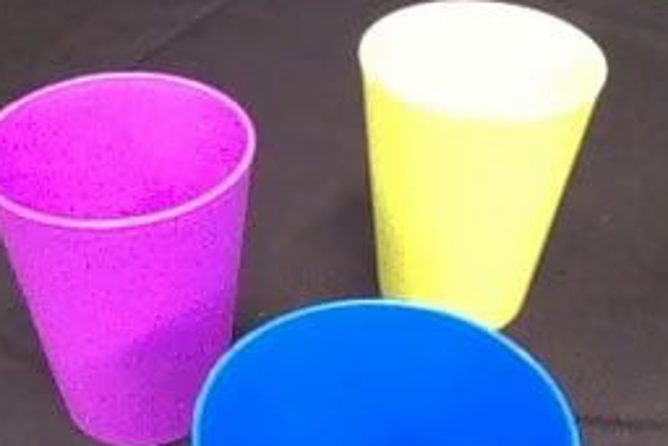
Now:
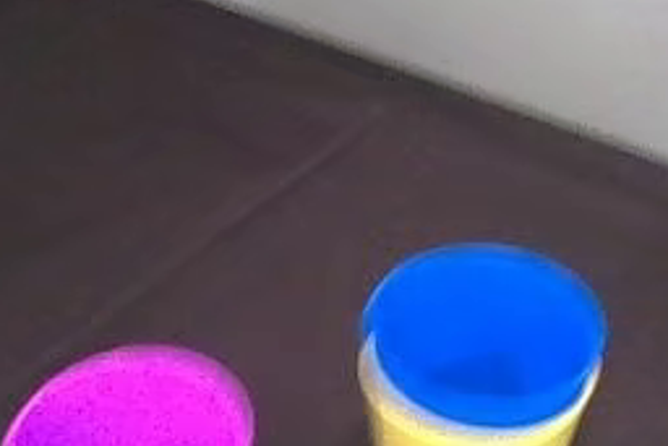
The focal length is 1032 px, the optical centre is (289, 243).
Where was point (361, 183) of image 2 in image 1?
[286, 7]
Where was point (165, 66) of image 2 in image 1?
out of view
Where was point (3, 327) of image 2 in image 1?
out of view
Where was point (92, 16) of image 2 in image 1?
out of view
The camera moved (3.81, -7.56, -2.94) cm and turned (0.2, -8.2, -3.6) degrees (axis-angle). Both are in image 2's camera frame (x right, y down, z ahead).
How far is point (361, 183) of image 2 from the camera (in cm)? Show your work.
Match in image 1: (286, 7)
Lens distortion: small
Corrected for the turn = (286, 7) rotated by (-0.2, 8.2, 3.6) degrees = (449, 13)
Disparity in y = 13 - 183 = -170 px
Pixels from centre = 13 - 243 = -230 px
Depth = (focal length × move down - pixels from centre × move ahead) / disparity = (1032 × (-7.56) - (-230) × (-2.94)) / (-170) = (-7801.92 - 676.2) / (-170) = -8478.12 / (-170) = 49.9 cm
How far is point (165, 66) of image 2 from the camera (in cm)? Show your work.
Match in image 1: out of view, so can't triangulate
Estimated depth ≈ 59.8 cm
